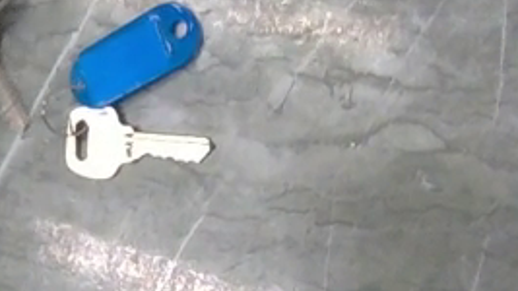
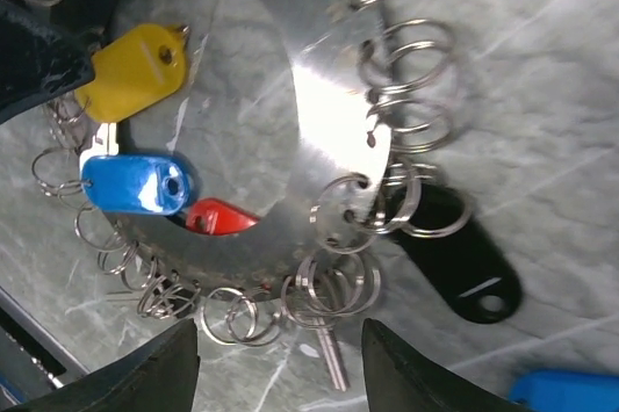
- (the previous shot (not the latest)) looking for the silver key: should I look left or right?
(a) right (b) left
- b
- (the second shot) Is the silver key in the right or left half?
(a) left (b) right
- a
